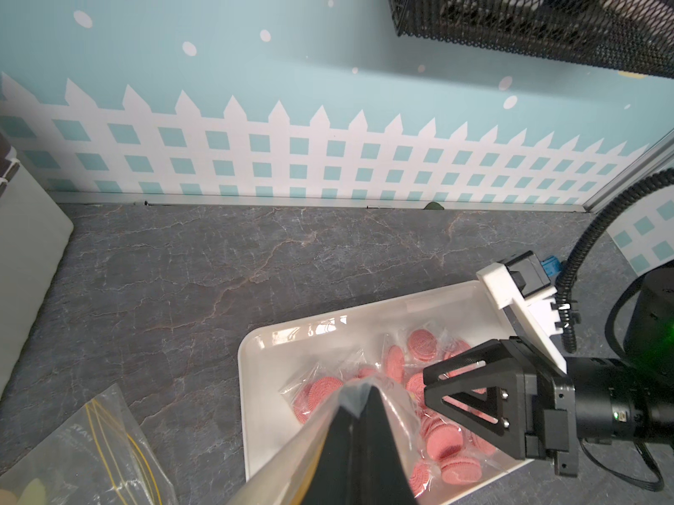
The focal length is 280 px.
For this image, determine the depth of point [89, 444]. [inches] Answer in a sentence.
From the viewpoint of this photo, point [89, 444] is 12 inches away.
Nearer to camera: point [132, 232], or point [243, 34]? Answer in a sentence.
Of the two, point [132, 232] and point [243, 34], the one nearest the camera is point [243, 34].
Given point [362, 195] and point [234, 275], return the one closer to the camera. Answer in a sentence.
Looking at point [362, 195] and point [234, 275], the camera sits closer to point [234, 275].
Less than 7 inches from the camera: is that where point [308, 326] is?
no
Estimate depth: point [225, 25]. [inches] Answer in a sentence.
Point [225, 25] appears at a camera distance of 13 inches.
